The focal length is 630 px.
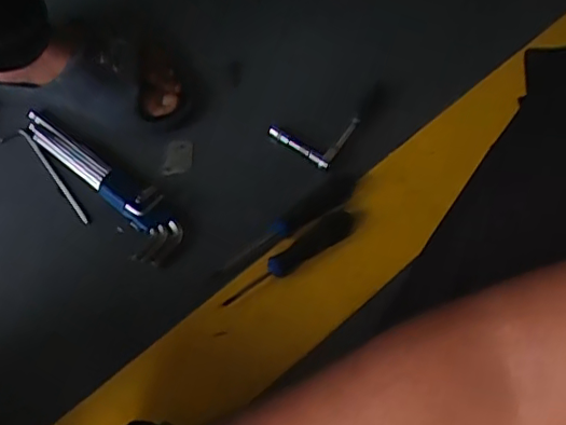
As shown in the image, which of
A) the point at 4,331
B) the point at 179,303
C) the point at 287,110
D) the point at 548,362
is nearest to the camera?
the point at 548,362

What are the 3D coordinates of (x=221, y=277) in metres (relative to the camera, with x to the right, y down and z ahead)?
(-0.062, 0.066, 0.633)

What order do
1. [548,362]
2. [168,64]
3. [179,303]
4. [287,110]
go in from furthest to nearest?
[287,110] > [168,64] > [179,303] > [548,362]

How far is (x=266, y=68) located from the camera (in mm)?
752

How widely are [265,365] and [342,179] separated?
0.701ft

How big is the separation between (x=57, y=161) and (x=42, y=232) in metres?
0.089

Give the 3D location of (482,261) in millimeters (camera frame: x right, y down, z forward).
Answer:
(197, 48, 615)

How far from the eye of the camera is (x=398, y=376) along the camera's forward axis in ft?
1.026

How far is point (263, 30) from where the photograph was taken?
686 mm

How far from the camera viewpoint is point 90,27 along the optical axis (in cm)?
68.7

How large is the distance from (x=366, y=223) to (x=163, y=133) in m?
0.239

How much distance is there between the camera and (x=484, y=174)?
0.597 metres

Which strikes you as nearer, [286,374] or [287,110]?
[286,374]

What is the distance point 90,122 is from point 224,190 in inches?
6.54

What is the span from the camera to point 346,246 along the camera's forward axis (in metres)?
0.643

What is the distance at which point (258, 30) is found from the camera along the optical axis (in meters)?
0.692

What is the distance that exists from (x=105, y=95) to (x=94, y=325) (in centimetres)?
24.3

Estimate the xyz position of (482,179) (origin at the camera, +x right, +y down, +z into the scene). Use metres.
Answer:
(0.191, -0.031, 0.599)

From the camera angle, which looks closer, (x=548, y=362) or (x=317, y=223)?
(x=548, y=362)

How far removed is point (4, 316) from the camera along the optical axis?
56.0 centimetres

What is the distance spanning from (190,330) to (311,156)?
226mm

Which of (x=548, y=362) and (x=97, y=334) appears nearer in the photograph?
(x=548, y=362)

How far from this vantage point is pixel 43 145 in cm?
67.0
